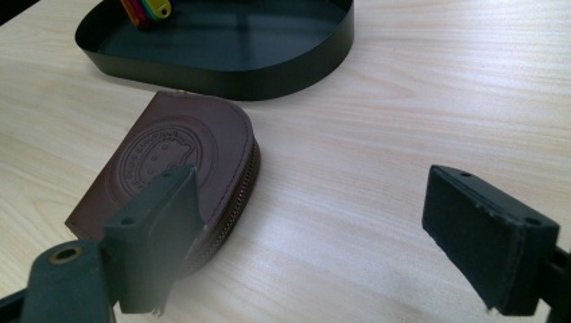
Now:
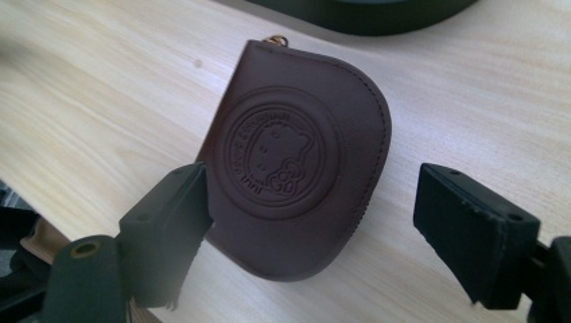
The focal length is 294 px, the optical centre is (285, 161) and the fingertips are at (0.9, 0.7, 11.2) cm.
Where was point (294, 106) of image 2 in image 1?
[182, 126]
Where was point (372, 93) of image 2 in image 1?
[242, 118]
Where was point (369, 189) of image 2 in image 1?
[236, 176]
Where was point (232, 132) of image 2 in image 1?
[129, 149]
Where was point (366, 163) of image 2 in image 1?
[233, 160]
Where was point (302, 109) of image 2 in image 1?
[188, 128]
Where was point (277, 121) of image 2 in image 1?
[167, 137]
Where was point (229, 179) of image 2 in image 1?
[120, 184]
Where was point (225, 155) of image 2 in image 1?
[121, 167]
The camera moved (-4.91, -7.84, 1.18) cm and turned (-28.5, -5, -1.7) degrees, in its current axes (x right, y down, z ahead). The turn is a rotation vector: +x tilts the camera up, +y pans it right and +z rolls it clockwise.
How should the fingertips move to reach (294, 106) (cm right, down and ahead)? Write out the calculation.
Match in image 1: (182, 126)
Lens distortion: small
With the camera's turn undone = (182, 126) rotated by (28.5, 5, 1.7) degrees = (196, -47)
Shift in y = -47 - 106 = -153 px
Pixels from centre = -47 - 161 = -208 px
Depth = (focal length * move down - pixels from centre * move ahead) / shift = (294 * (-7.84) - (-208) * 1.18) / (-153) = (-2304.96 - (-245.44)) / (-153) = -2059.52 / (-153) = 13.5 cm
Right of the camera = (x - centre x) * depth / focal length = (294 - 285) * 13.5 / 294 = 0.4 cm
Down from the camera = (y - centre y) * depth / focal length = (106 - 161) * 13.5 / 294 = -2.5 cm
From the fingertips = (right, down, depth) - fingertips = (0.4, -2.5, 13.5) - (0.9, 0.7, 11.2) = (-0.5, -3.2, 2.3) cm
Would closing now pinch that exact spot? no
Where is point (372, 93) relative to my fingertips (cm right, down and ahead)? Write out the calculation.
Match in image 1: (242, 118)
Lens distortion: small
With the camera's turn undone = (242, 118) rotated by (28.5, 5, 1.7) degrees = (266, -59)
Shift in y = -59 - 93 = -152 px
Pixels from centre = -59 - 161 = -220 px
Depth = (focal length * move down - pixels from centre * move ahead) / shift = (294 * (-7.84) - (-220) * 1.18) / (-152) = (-2304.96 - (-259.6)) / (-152) = -2045.36 / (-152) = 13.5 cm
Right of the camera = (x - centre x) * depth / focal length = (372 - 285) * 13.5 / 294 = 4.0 cm
Down from the camera = (y - centre y) * depth / focal length = (93 - 161) * 13.5 / 294 = -3.1 cm
From the fingertips = (right, down, depth) - fingertips = (4.0, -3.1, 13.5) - (0.9, 0.7, 11.2) = (3.1, -3.8, 2.3) cm
Would closing now pinch that exact spot? no
